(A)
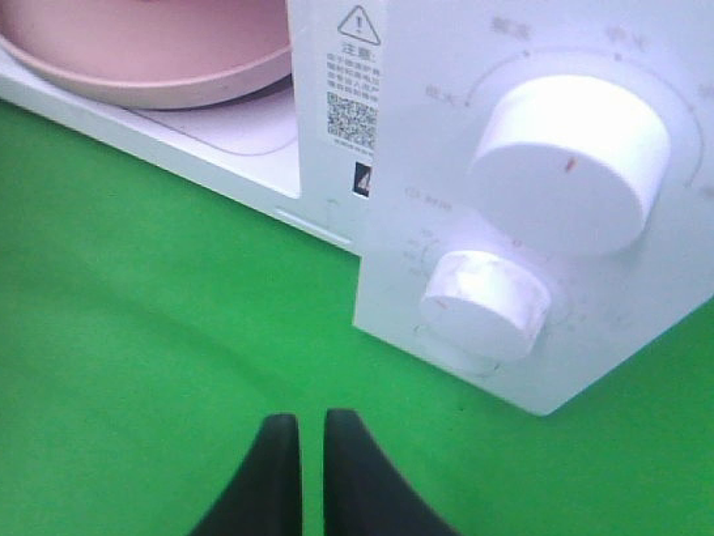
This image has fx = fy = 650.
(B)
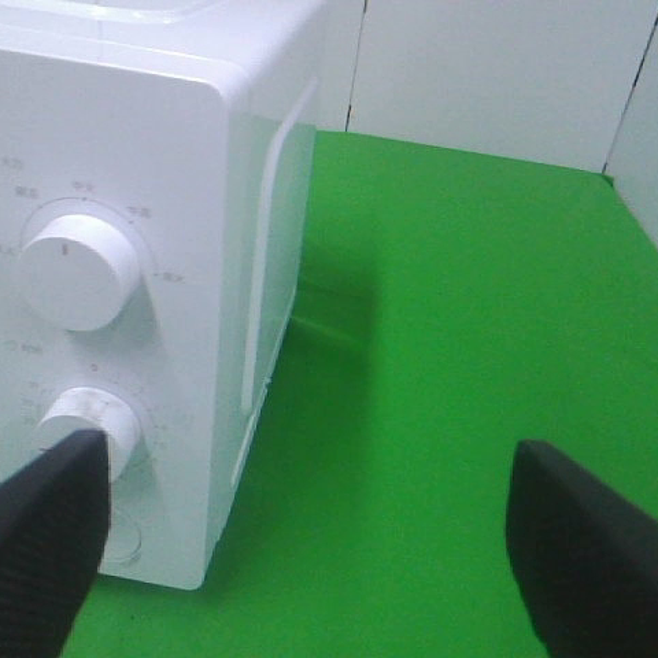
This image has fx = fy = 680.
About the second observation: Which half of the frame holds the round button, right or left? left
